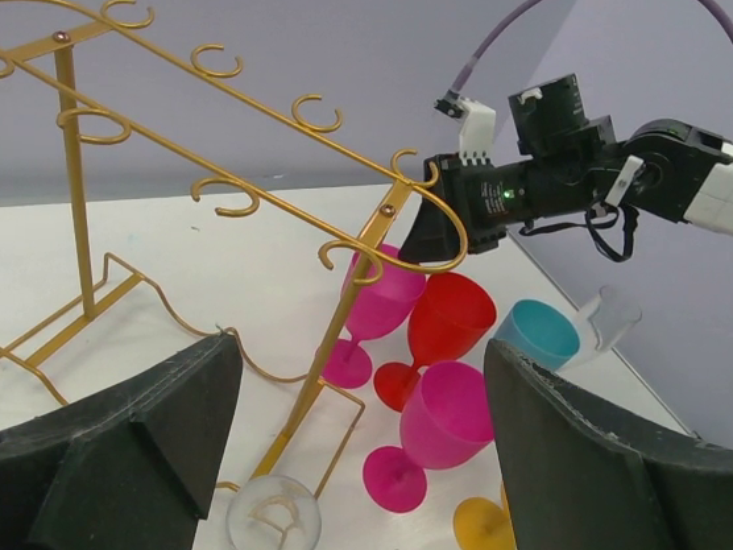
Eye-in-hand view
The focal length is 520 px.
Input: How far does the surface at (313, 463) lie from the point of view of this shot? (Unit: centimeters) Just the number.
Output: 53.7
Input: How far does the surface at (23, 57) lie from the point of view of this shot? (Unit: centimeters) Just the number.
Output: 29.6
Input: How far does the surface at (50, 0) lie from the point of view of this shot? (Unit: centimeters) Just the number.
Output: 34.1
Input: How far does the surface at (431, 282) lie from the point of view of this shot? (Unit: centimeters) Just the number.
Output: 55.0
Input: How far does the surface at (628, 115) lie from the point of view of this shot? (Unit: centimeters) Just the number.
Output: 85.2
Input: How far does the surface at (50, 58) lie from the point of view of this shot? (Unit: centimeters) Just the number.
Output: 57.5
